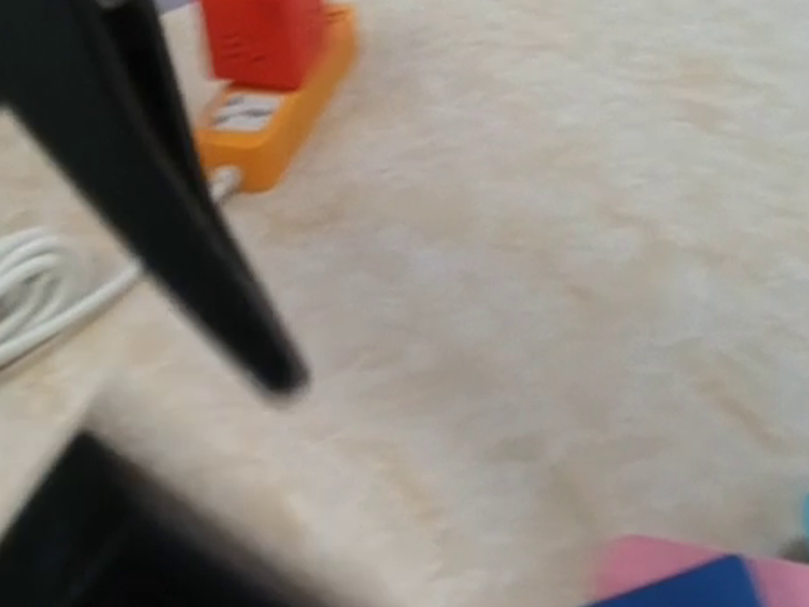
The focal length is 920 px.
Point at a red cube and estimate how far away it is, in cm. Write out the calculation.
Location: (268, 26)
Opposite edges: (206, 27), (323, 19)
Apparent size = sqrt((323 - 206)^2 + (27 - 19)^2) = 117 px
True size: about 6.7 cm
Depth = focal length * true size / apparent size = 920 * 6.7 / 117 = 52.7 cm
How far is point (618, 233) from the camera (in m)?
0.452
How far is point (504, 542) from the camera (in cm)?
35.2
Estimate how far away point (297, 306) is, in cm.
44.9
